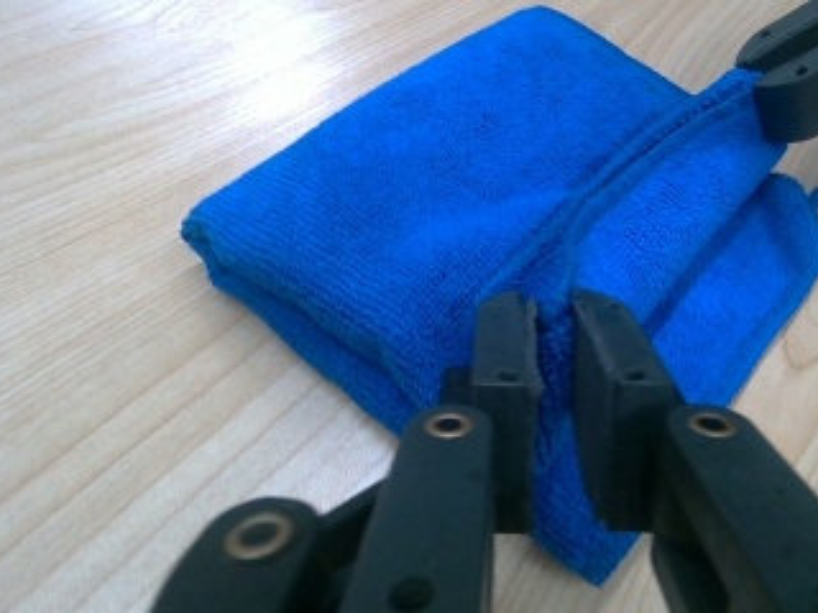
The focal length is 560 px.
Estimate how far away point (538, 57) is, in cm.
19.1
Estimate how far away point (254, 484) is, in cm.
12.8
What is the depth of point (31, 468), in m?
0.125
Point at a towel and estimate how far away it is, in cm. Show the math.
Position in the image: (530, 172)
Edge pixels: (369, 95), (743, 385)
Span in the image = sqrt((743 - 369)^2 + (385 - 95)^2) = 473 px
Physical span ≈ 13.7 cm
Distance from the camera = focal length * physical span / span in the image = 560 * 13.7 / 473 = 16.2 cm
